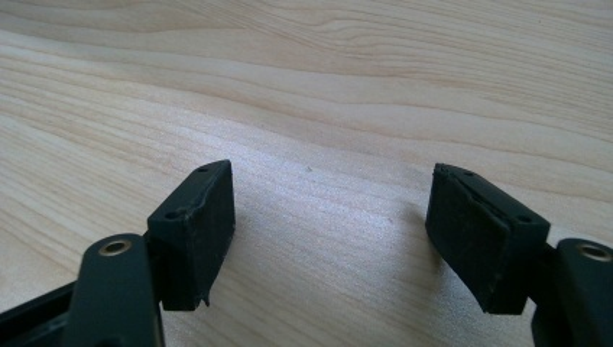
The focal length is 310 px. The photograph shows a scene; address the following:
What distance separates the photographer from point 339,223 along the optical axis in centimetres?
10.5

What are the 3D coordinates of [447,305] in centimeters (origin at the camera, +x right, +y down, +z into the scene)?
(4.2, 3.9, 9.3)

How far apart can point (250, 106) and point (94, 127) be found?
0.062m

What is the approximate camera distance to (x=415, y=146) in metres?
0.120

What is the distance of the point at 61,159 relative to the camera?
11.6 centimetres

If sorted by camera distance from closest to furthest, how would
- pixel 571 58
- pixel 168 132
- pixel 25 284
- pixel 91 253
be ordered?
1. pixel 91 253
2. pixel 25 284
3. pixel 168 132
4. pixel 571 58

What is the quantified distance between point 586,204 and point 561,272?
0.074 metres

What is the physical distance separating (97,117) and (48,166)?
0.083ft

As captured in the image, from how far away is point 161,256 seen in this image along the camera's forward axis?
6.4 cm

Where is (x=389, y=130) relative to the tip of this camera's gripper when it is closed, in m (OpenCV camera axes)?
(0.024, -0.025, 0.011)

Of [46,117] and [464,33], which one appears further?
[464,33]

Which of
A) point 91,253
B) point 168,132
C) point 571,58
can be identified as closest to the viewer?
point 91,253

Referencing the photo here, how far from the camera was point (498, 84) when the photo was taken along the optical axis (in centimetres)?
13.6

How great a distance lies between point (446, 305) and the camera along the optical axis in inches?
3.66

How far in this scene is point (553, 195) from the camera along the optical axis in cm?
11.1

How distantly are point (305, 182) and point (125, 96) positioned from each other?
8.6 cm

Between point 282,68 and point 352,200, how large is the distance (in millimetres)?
69

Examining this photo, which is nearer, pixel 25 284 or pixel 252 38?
pixel 25 284

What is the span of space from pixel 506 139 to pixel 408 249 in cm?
6.3

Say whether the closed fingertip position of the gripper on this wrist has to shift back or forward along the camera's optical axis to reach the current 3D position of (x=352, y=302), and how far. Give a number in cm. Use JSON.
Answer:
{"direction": "back", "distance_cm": 1.9}

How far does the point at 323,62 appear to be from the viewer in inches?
5.54

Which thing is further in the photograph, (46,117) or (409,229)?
(46,117)

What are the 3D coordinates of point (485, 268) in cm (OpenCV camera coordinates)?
(4.0, 2.1, 6.9)

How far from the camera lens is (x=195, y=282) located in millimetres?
66

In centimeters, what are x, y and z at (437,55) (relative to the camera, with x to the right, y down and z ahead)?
(6.1, -5.5, 14.4)

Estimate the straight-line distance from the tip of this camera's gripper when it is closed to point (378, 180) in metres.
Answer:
0.018

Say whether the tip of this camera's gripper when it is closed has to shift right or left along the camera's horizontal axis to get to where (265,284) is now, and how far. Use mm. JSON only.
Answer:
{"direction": "left", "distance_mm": 21}
